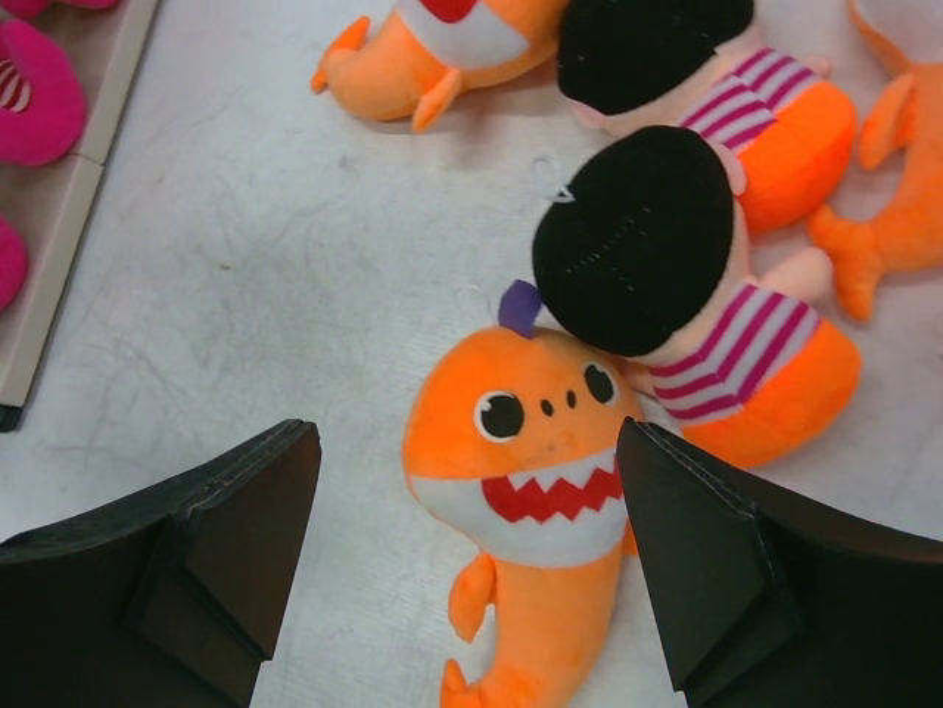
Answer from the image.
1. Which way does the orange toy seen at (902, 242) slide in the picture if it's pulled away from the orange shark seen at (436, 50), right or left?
right
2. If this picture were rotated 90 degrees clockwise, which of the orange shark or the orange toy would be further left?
the orange toy
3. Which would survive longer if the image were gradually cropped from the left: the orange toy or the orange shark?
the orange toy
